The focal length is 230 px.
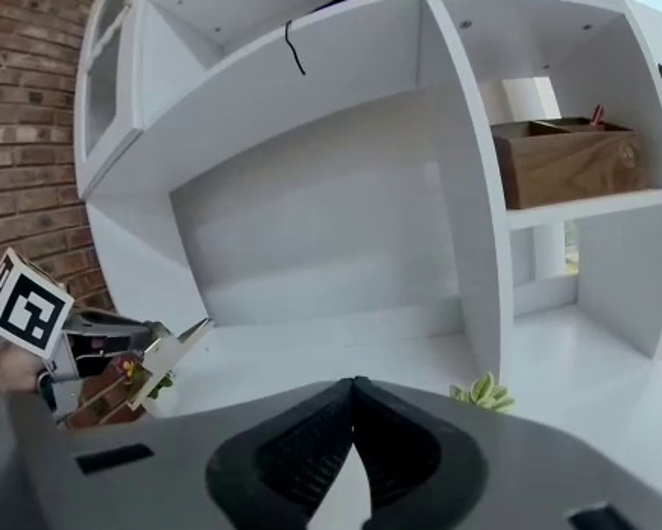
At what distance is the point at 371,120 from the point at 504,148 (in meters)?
0.38

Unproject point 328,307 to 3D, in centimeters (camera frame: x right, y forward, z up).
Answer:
(-0.7, 61.7, -11.6)

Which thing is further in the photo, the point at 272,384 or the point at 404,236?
the point at 404,236

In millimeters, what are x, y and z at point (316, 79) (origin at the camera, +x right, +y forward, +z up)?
(-28, 282, 269)

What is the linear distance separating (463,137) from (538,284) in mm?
373

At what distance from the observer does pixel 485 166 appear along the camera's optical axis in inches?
6.39

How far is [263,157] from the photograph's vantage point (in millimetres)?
570

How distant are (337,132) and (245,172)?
27.4cm

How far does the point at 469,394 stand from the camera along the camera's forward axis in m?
0.20

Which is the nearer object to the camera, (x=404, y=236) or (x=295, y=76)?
(x=295, y=76)

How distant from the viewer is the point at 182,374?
53.0 centimetres

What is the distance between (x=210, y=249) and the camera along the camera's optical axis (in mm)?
695

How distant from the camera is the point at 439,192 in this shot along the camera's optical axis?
46.6cm

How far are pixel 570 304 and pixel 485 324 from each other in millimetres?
309

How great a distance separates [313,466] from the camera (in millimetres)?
74

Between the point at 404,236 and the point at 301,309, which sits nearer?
the point at 404,236

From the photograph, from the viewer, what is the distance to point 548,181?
0.519ft

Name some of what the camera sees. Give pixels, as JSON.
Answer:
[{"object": "cardboard box", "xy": [565, 161]}, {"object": "clip", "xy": [179, 339]}]
